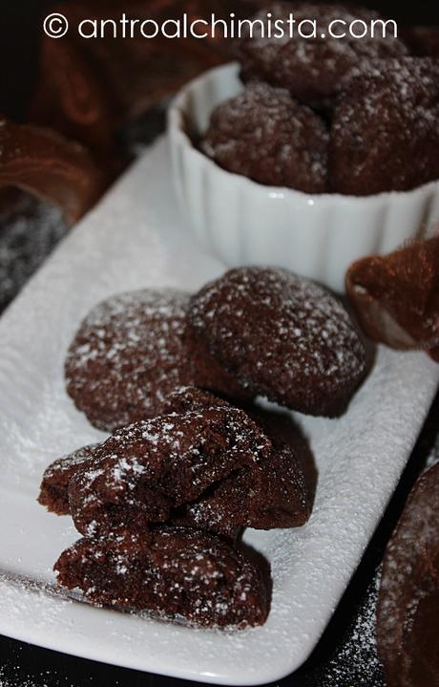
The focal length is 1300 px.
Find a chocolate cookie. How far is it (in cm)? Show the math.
Position in the image: (167, 576)
Endpoints: (58, 559), (266, 593)
Span in the image = √((266 − 58)² + (593 − 559)²) = 211 px
True span ≈ 4.5 cm
Depth = focal length × true span ÷ span in the image = 1300 × 4.5 ÷ 211 = 27.7 cm
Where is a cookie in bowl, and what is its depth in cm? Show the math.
Position in the image: (269, 139)
Endpoints: (212, 115), (326, 163)
Span in the image = √((326 − 212)² + (163 − 115)²) = 124 px
True span ≈ 3.4 cm
Depth = focal length × true span ÷ span in the image = 1300 × 3.4 ÷ 124 = 35.6 cm
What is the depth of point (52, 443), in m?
0.33
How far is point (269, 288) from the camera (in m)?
0.33
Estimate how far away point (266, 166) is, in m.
0.35
